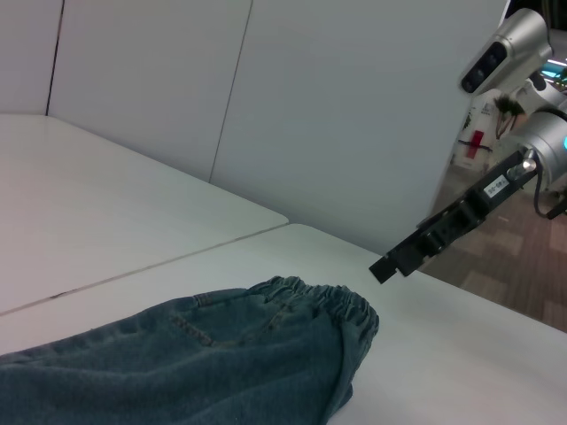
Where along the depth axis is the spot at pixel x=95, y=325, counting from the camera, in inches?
17 in or so.
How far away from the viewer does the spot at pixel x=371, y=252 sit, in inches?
It's about 33 in away.
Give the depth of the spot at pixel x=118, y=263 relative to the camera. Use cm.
The camera is 56 cm from the spot at pixel x=118, y=263.
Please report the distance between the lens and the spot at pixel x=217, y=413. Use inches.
Approximately 14 in.
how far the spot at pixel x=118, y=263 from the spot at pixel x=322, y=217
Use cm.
I get 42 cm.
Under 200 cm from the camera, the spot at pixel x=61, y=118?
Yes.
